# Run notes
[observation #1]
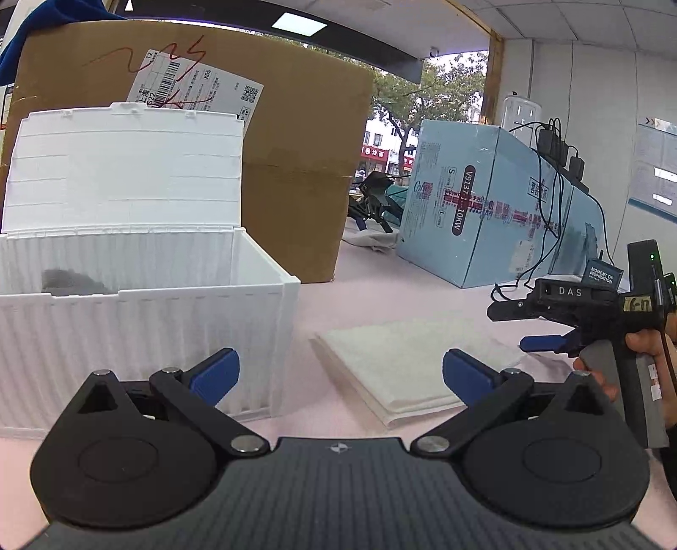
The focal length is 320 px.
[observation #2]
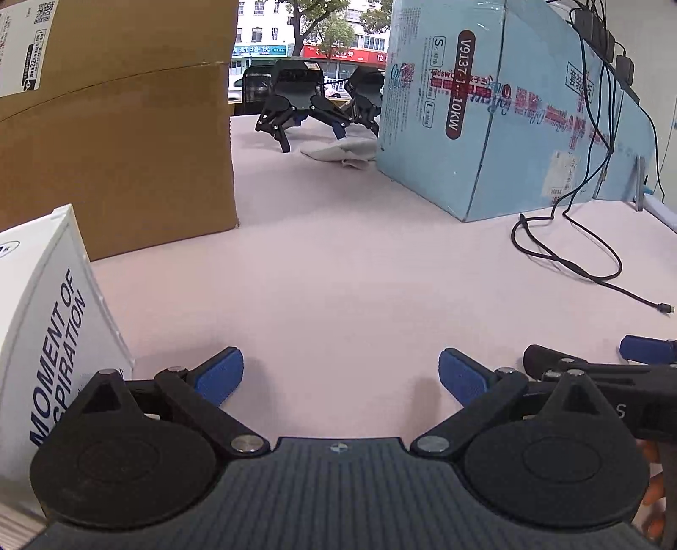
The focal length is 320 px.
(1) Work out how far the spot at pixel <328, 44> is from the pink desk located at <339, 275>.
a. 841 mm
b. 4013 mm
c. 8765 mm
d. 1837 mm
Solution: b
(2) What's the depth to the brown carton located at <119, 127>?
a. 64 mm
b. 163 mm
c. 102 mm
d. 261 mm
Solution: b
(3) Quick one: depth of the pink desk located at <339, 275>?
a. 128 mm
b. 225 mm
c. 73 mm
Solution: b
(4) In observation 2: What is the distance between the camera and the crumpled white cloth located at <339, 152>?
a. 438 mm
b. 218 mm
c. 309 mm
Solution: a
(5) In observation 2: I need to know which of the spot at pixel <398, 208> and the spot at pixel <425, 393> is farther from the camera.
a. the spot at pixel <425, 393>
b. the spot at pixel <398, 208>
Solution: b
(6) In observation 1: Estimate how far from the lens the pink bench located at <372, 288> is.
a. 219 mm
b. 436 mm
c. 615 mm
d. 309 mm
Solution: b
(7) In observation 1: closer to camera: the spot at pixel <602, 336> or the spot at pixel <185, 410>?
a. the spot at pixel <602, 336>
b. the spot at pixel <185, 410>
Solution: b
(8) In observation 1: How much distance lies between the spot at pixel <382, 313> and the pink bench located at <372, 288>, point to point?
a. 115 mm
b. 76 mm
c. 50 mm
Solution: b
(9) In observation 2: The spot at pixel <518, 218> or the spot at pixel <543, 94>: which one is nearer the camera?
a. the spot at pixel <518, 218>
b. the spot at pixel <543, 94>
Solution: b
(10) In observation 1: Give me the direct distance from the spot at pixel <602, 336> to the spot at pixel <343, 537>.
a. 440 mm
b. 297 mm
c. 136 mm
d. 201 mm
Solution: b
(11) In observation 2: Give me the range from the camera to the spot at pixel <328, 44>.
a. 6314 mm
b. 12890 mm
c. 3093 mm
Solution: c
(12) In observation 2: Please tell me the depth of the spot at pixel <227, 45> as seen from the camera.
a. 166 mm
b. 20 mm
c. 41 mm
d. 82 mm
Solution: a
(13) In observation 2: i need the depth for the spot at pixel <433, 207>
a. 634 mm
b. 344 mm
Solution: b
